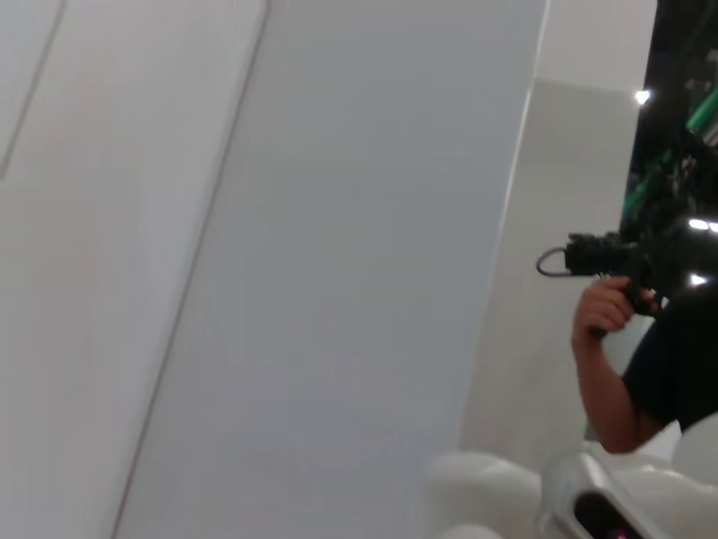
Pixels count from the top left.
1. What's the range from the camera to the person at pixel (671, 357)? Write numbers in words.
one hundred one centimetres
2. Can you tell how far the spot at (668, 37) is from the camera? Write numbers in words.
four hundred sixteen centimetres
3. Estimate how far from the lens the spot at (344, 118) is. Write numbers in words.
eighty-four centimetres
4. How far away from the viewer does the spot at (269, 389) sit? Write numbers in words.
eighty centimetres
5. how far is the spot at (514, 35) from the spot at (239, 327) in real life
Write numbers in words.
forty-eight centimetres
